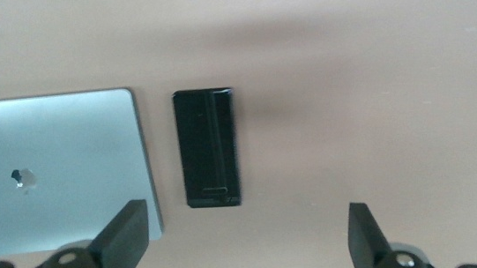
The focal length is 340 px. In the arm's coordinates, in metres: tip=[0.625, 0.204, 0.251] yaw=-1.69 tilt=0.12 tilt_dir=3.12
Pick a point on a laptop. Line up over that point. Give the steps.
Laptop: pixel (70, 163)
Going straight down, the gripper lands at: (261, 86)
Error right in the picture ≈ -0.242 m
Error up in the picture ≈ -0.095 m
Picture right, in the arm's axes = (cos(yaw), sin(yaw)) = (cos(-1.69), sin(-1.69)) = (-0.119, -0.993)
Picture up, in the arm's axes = (-sin(yaw), cos(yaw)) = (0.993, -0.119)
Move = error right × picture right + error up × picture up = -0.242 × (-0.119, -0.993) + (-0.095) × (0.993, -0.119) = (-0.066, 0.252) m
Goal = tip + move = (0.625, 0.204) + (-0.066, 0.252) = (0.559, 0.456) m
Length of the move = √((-0.066)² + 0.252²) = 0.260 m
Lined up to begin with (within 0.02 m)? 0.260 ≥ 0.02, so no
